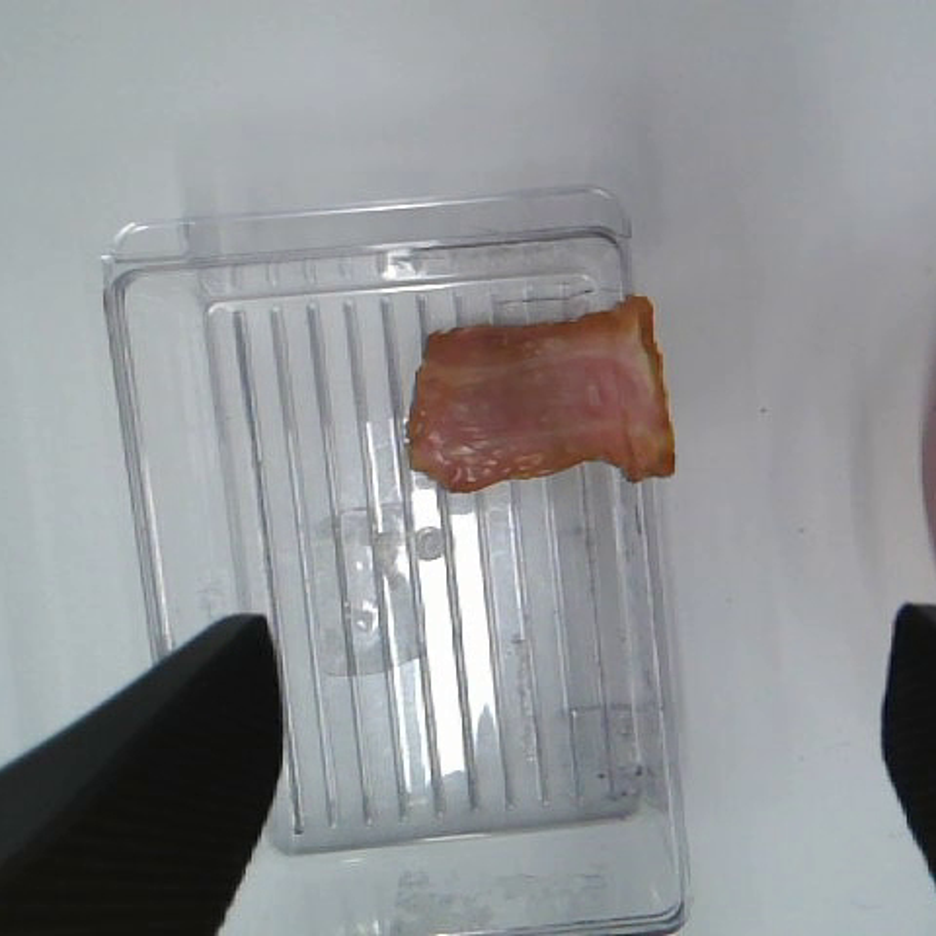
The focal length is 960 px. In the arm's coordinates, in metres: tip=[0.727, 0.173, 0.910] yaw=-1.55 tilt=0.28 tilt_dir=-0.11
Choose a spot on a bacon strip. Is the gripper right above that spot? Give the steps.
Bacon strip: at (517, 400)
Where the gripper would land: (548, 479)
Error right in the image ≈ -0.009 m
Error up in the image ≈ 0.024 m
Image right, in the arm's axes = (cos(yaw), sin(yaw)) = (cos(-1.55), sin(-1.55)) = (0.021, -1.000)
Image up, in the arm's axes = (-sin(yaw), cos(yaw)) = (1.000, 0.021)
Move = error right × image right + error up × image up = -0.009 × (0.021, -1.000) + 0.024 × (1.000, 0.021) = (0.024, 0.010) m
New position = tip + move = (0.727, 0.173) + (0.024, 0.010) = (0.751, 0.183) m
Distance to move = √(0.024² + 0.010²) = 0.026 m
Lined up (within 0.02 m)? 0.026 ≥ 0.02, so no
